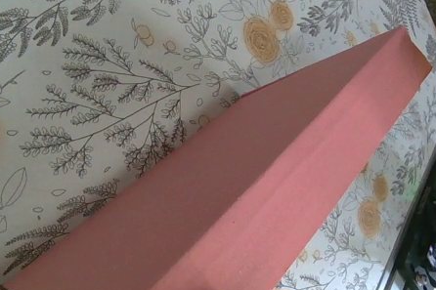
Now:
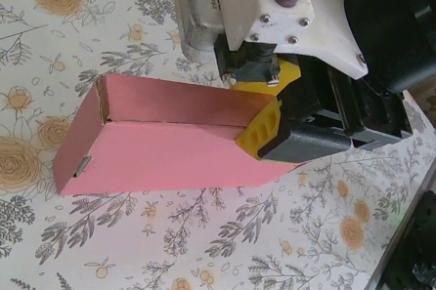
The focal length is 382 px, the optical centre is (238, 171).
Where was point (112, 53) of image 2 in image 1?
out of view
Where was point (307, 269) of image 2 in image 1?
[323, 276]
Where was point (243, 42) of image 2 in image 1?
moved
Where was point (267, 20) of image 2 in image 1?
out of view
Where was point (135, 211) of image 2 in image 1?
hidden
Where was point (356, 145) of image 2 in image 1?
moved
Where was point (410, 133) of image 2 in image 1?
moved
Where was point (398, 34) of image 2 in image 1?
moved
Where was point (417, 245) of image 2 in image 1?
[432, 222]
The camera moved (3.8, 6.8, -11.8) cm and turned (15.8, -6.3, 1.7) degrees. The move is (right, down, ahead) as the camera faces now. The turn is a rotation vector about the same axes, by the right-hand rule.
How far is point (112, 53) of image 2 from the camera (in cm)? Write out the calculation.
Match in image 1: out of view, so can't triangulate
Estimated depth ≈ 36.0 cm
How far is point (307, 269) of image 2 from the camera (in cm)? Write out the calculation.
Match in image 1: (323, 276)
Lens distortion: small
With the camera's turn undone = (323, 276) rotated by (-15.8, 6.3, -1.7) degrees = (388, 405)
Shift in y = 405 - 269 = 136 px
Pixels from centre = 405 - 171 = 234 px
Depth = (focal length × move down - pixels from centre × move ahead) / shift = (382 × 6.8 - 234 × (-11.8)) / 136 = (2597.6 - (-2761.2)) / 136 = 5358.8 / 136 = 39.4 cm
